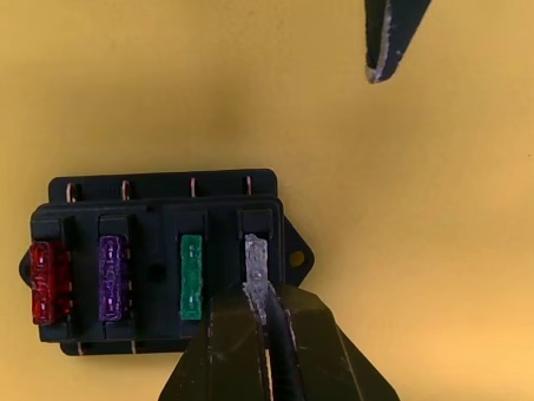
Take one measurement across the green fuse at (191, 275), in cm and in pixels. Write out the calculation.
True size ≈ 2.0 cm
Opposite edges: (191, 235), (191, 320)
Size in pixels = 320 - 235 = 85 px
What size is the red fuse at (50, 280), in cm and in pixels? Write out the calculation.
True size ≈ 2.1 cm
Opposite edges: (49, 241), (52, 324)
Size in pixels = √((52 - 49)² + (324 - 241)²) = 83 px
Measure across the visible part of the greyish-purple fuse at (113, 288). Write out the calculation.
True size ≈ 2.1 cm
Opposite edges: (112, 235), (114, 321)
Size in pixels = √((114 - 112)² + (321 - 235)²) = 86 px
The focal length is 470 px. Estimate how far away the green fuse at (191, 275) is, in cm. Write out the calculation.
Depth = focal length · true size / size in pixels = 470 · 2.0 / 85 = 11.1 cm
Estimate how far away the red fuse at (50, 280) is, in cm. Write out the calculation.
Depth = focal length · true size / size in pixels = 470 · 2.1 / 83 = 11.9 cm
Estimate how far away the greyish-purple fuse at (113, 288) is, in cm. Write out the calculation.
Depth = focal length · true size / size in pixels = 470 · 2.1 / 86 = 11.5 cm
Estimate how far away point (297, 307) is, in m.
0.082
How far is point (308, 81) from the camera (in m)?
0.131
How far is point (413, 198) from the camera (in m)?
0.130
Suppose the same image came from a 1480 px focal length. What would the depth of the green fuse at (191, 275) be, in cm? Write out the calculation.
Depth = focal length · true size / size in pixels = 1480 · 2.0 / 85 = 34.8 cm
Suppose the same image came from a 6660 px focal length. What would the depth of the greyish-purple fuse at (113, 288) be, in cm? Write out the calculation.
Depth = focal length · true size / size in pixels = 6660 · 2.1 / 86 = 162.6 cm
